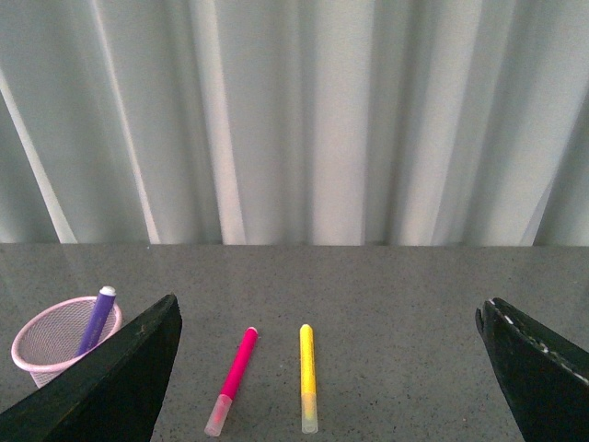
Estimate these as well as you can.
In the image, which direction should the purple pen @ (105, 299) be nudged to increase its distance from the pink pen @ (215, 423), left or right?
Answer: Left
Scanning sideways across the image, starting from which edge, left or right, would the purple pen @ (105, 299) turn up later?
Answer: Right
Would nudging the pink pen @ (215, 423) a little to the left in the camera's view make the gap between the pink pen @ (215, 423) and the gripper smaller or larger?
Answer: Larger
